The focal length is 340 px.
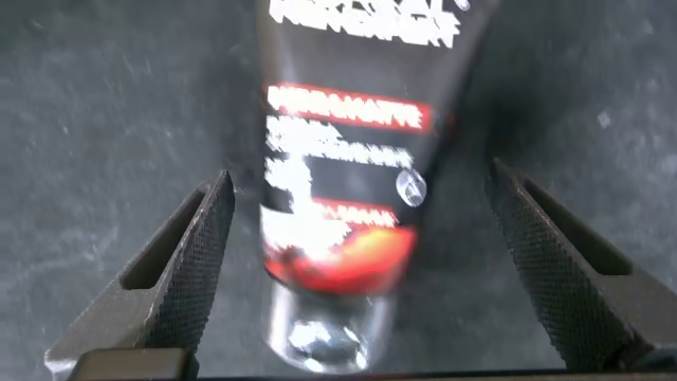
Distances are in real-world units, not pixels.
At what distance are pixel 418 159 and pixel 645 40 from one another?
8.4 centimetres

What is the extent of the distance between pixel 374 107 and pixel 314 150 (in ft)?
0.067

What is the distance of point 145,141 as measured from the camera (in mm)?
126

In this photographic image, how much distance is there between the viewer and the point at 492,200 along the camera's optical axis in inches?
4.76

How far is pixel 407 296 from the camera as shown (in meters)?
0.149

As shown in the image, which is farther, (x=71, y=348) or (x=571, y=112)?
(x=571, y=112)

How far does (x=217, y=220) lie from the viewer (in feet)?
0.345

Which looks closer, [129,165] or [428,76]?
[428,76]

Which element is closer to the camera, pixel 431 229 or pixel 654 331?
pixel 654 331

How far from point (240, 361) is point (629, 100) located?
0.193 metres

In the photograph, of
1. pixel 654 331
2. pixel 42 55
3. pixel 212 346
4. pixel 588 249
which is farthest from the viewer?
pixel 212 346

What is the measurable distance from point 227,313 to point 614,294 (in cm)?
14.1

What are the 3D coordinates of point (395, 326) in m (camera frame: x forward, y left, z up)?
(0.157, -0.029, -0.063)

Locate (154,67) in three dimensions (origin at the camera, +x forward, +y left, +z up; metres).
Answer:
(0.115, 0.060, 0.041)

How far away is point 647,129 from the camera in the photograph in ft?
0.385

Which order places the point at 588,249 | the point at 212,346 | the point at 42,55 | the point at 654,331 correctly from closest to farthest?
the point at 654,331 < the point at 588,249 < the point at 42,55 < the point at 212,346

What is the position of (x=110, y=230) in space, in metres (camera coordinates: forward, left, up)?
(0.141, 0.092, -0.017)

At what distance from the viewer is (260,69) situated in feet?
0.374

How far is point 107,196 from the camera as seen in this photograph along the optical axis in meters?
0.135

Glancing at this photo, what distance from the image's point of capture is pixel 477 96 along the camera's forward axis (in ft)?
0.383

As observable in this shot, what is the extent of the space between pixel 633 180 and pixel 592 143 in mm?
23

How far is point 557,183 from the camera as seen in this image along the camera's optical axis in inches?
4.99
